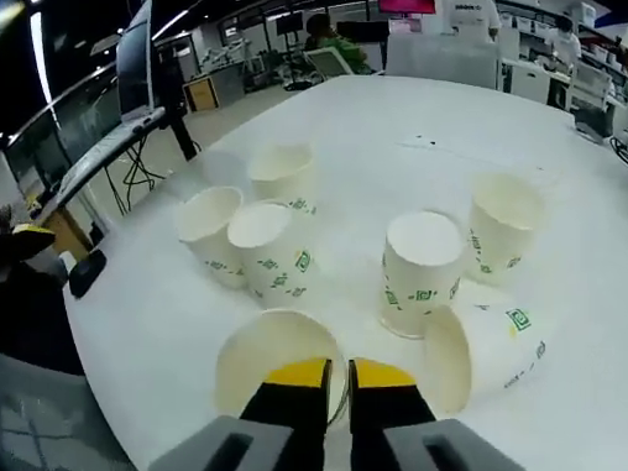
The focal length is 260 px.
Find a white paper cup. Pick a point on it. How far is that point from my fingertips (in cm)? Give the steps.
Where the fingertips would meet: pixel (358, 337), depth ≈ 12.8 cm
White paper cup: pixel (266, 233), depth ≈ 18.3 cm
Forward = object depth − fingertip depth = 18.3 − 12.8 = 5.5 cm
Right of the fingertips ≈ -6.2 cm
Down from the fingertips ≈ -5.4 cm
Distance = √(forward² + right² + down²) = √(5.5² + (-6.2)² + (-5.4)²) = 9.9 cm
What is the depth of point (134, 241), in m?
0.34
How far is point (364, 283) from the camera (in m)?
0.24
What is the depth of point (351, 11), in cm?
351.0
